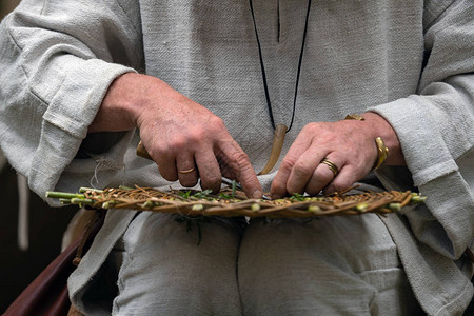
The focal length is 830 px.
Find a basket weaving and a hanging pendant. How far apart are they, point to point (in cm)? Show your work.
Basket weaving: at (239, 202), depth ≈ 77.2 cm
Hanging pendant: at (275, 149), depth ≈ 105.6 cm
Difference in the image plane ≈ 7.1 cm
Depth difference = 105.6 − 77.2 = 28.4 cm
Straight-line distance = √(difference in the image plane² + depth difference²) = √(7.1² + 28.4²) = 29.3 cm
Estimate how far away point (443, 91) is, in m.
1.018
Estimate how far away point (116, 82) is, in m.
0.965
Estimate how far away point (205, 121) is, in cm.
90.7
